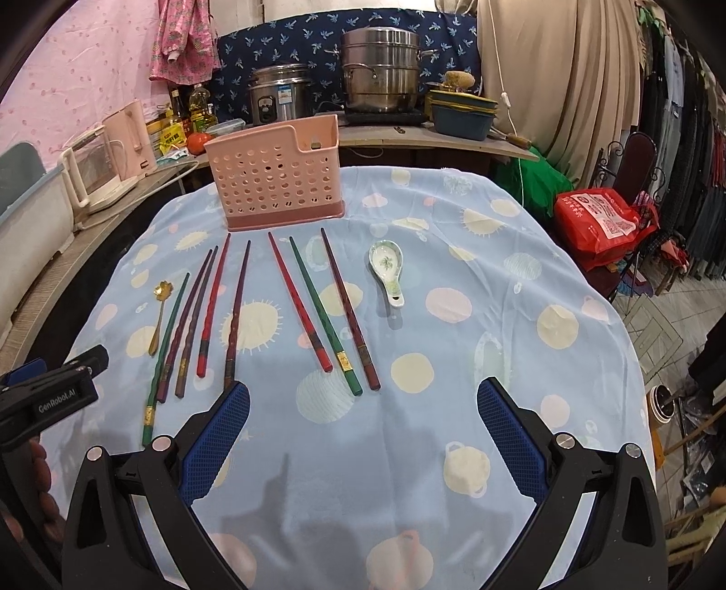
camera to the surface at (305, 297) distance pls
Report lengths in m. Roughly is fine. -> 0.28 metres
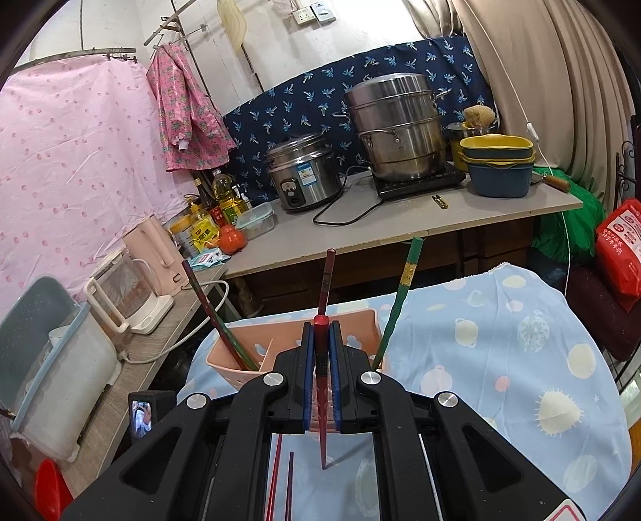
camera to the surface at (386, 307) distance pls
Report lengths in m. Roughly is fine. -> 0.42 metres
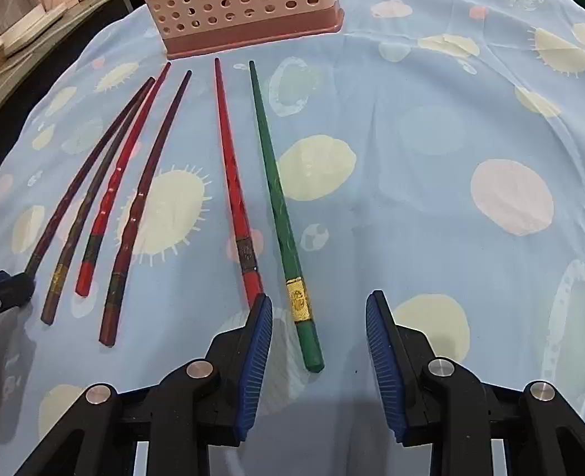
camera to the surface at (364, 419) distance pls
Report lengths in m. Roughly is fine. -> 0.12 metres
